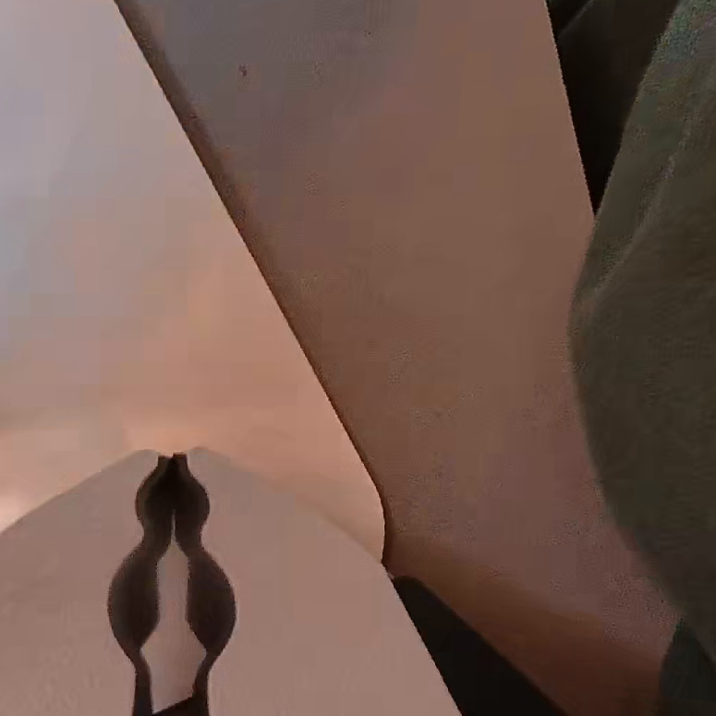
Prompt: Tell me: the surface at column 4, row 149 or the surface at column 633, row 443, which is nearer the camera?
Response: The surface at column 633, row 443

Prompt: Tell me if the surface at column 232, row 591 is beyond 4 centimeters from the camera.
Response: Yes

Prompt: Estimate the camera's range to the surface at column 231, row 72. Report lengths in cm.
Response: 17.5 centimeters

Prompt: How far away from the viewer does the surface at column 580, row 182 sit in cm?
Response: 16.2 centimeters

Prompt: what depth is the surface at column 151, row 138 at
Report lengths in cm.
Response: 17.1 centimeters

